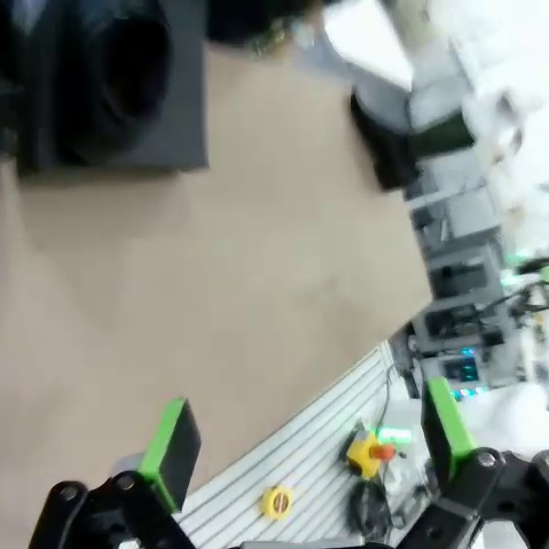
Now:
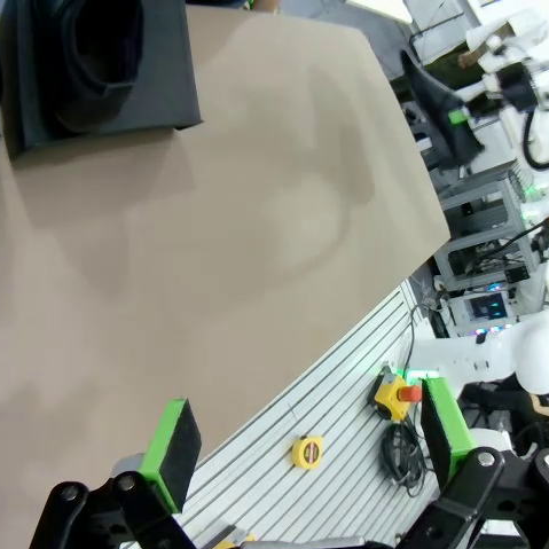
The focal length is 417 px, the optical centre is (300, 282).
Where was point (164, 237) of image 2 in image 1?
[159, 277]
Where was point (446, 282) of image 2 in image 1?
[420, 342]
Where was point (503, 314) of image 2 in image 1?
[475, 377]
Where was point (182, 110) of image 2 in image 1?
[191, 153]
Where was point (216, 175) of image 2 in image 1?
[214, 221]
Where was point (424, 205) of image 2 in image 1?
[408, 266]
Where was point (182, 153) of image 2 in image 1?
[185, 195]
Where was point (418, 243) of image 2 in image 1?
[401, 304]
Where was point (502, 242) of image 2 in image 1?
[479, 306]
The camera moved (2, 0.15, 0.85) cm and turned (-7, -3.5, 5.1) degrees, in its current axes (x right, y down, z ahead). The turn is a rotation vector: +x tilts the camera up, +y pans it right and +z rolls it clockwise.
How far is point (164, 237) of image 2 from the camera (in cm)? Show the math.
Same point in image 1: (159, 277)
Lens distortion: too large to triangulate
Estimated depth ~ 46.6 cm
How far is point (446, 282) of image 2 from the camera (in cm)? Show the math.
Same point in image 1: (420, 342)
Lens distortion: too large to triangulate
Estimated depth ~ 288.7 cm
